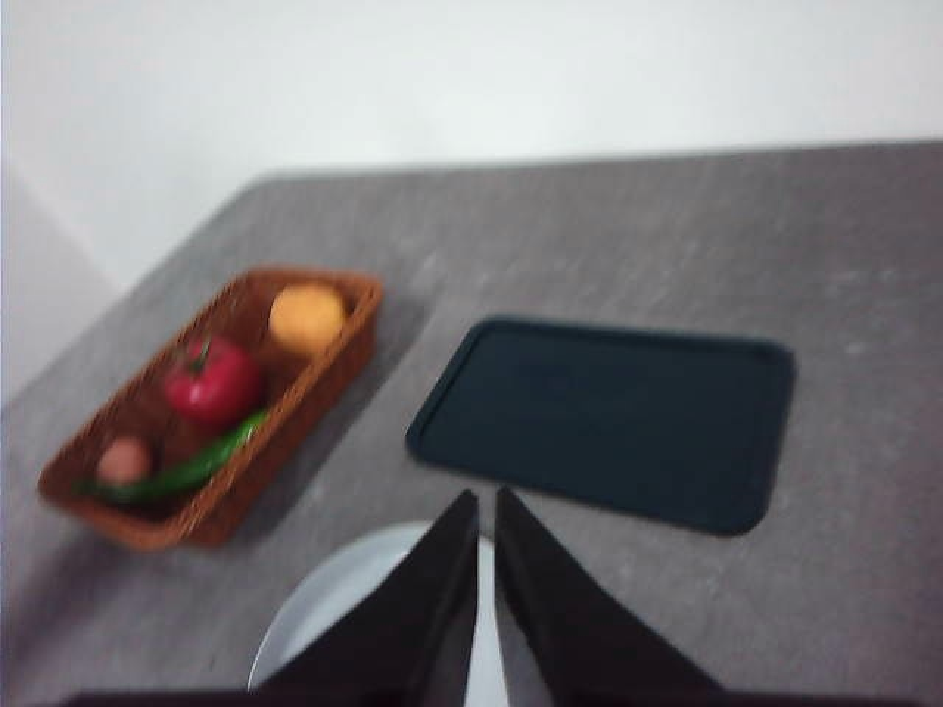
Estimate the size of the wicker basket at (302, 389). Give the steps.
Real size ≈ 28.7 cm
Edges: (105, 534), (356, 274)
Apparent size = √((356 − 105)² + (534 − 274)²) = 361 px
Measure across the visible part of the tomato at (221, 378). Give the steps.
Real size ≈ 7.2 cm
Edges: (193, 419), (242, 349)
Apparent size = √((242 − 193)² + (419 − 349)²) = 85 px
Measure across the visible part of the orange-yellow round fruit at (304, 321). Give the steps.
Real size ≈ 6.4 cm
Edges: (290, 350), (322, 287)
Apparent size = √((322 − 290)² + (350 − 287)²) = 71 px
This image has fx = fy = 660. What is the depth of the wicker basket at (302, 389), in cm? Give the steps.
Depth = focal length × real size ÷ apparent size = 660 × 28.7 ÷ 361 = 52.5 cm
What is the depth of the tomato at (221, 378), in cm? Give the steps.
Depth = focal length × real size ÷ apparent size = 660 × 7.2 ÷ 85 = 55.9 cm
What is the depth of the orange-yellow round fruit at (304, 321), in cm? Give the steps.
Depth = focal length × real size ÷ apparent size = 660 × 6.4 ÷ 71 = 59.5 cm
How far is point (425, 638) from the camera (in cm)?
7.5
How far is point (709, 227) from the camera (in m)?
0.612
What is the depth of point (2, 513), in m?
0.626
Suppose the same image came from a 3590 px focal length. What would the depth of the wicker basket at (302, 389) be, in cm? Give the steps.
Depth = focal length × real size ÷ apparent size = 3590 × 28.7 ÷ 361 = 285.4 cm
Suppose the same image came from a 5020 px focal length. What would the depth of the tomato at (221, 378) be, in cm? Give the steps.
Depth = focal length × real size ÷ apparent size = 5020 × 7.2 ÷ 85 = 425.2 cm
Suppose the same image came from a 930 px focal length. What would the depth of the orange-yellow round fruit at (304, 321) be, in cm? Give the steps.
Depth = focal length × real size ÷ apparent size = 930 × 6.4 ÷ 71 = 83.8 cm
